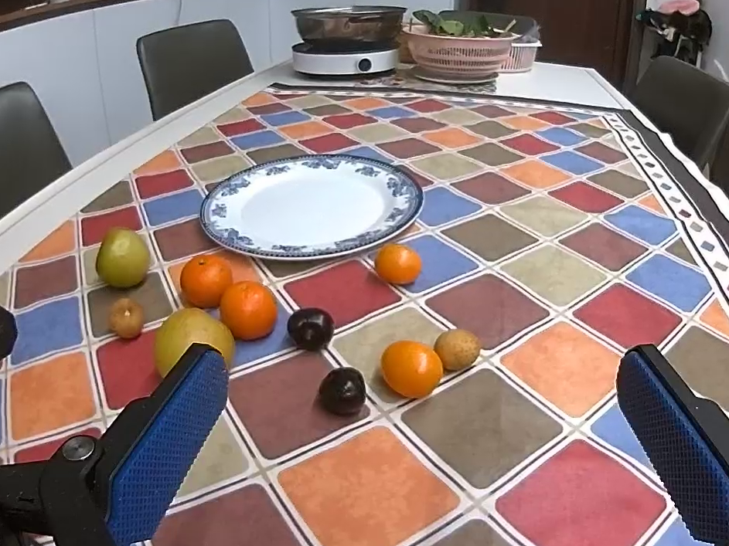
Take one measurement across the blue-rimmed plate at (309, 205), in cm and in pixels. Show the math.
Actual size ≈ 21.2 cm
Opposite edges: (200, 214), (422, 200)
Size in pixels = sqrt((422 - 200)^2 + (214 - 200)^2) = 222 px
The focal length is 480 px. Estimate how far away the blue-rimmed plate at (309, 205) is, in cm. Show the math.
Depth = focal length * actual size / size in pixels = 480 * 21.2 / 222 = 45.8 cm
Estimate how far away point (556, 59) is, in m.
2.442
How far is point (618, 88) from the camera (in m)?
2.361
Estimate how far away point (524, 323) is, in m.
0.319
